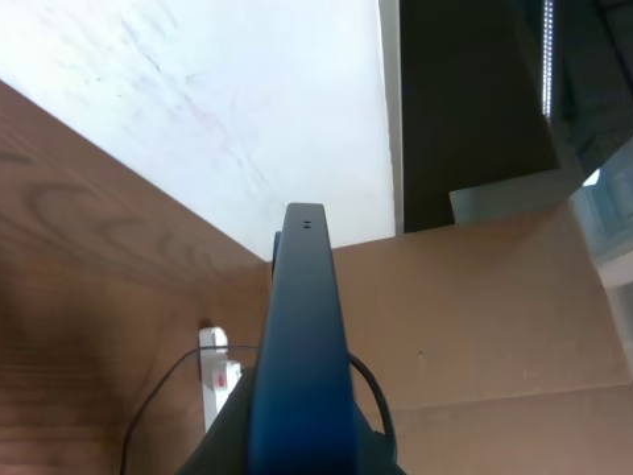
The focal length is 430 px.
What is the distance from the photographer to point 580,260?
0.974 meters

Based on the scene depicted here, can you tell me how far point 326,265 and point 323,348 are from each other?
0.035m

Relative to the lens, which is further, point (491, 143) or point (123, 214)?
point (491, 143)

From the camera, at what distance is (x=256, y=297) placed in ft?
3.453

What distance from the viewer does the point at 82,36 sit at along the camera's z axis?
0.355 metres

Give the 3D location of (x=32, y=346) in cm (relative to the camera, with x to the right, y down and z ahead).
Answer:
(-25.6, 9.8, 36.8)

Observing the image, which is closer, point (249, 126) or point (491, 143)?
point (249, 126)

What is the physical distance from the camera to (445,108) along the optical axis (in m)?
0.643

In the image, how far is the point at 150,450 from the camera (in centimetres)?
51.5

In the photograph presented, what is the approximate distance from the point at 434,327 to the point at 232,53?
799mm

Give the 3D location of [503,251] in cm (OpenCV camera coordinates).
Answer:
(43.3, 3.2, 102.0)

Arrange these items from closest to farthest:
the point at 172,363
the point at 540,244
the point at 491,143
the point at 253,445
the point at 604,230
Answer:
1. the point at 253,445
2. the point at 172,363
3. the point at 491,143
4. the point at 540,244
5. the point at 604,230

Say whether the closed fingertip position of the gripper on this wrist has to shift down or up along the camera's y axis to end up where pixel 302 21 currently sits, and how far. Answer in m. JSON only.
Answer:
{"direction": "up", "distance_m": 0.229}

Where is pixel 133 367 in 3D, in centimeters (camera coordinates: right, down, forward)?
(-22.5, 16.0, 51.3)

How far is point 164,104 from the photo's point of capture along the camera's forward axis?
0.463 metres

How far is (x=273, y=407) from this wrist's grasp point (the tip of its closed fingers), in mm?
24

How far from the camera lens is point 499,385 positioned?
94.3 centimetres

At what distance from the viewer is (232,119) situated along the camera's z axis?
51.1cm

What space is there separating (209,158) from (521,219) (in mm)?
773

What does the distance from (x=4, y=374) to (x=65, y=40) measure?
287mm

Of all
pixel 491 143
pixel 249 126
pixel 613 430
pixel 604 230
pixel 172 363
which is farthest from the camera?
pixel 604 230

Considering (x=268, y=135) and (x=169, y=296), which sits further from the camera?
(x=169, y=296)

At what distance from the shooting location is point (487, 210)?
1.058 metres

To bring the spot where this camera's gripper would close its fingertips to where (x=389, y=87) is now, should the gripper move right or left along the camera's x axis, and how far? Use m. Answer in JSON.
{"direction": "right", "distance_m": 0.096}

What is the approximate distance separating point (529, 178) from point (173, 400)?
0.924 metres

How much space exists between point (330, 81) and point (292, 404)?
44.9 cm

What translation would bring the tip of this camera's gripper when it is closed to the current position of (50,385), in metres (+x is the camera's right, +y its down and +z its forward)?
(-0.240, 0.104, 0.285)
